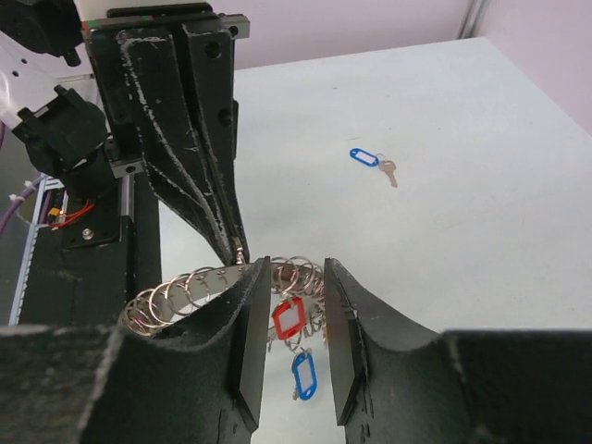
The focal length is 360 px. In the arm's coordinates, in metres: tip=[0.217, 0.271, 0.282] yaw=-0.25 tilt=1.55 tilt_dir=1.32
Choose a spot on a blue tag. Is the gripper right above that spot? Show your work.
Blue tag: pixel (304, 373)
Where the gripper would land: (296, 320)
Gap right in the picture ≈ 0.010 m
Gap up in the picture ≈ 0.029 m (as if seen from straight overhead; perspective puts the point's pixel below the landing spot)
Picture right, in the arm's axes = (cos(yaw), sin(yaw)) = (cos(-0.25), sin(-0.25)) = (0.969, -0.247)
Picture up, in the arm's axes = (-sin(yaw), cos(yaw)) = (0.247, 0.969)
Move = gap right × picture right + gap up × picture up = 0.010 × (0.969, -0.247) + 0.029 × (0.247, 0.969) = (0.017, 0.026) m
Target = tip + move = (0.217, 0.271) + (0.017, 0.026) = (0.234, 0.297) m
Distance to move = √(0.017² + 0.026²) = 0.031 m
Lined up (within 0.02 m)? 0.031 ≥ 0.02, so no
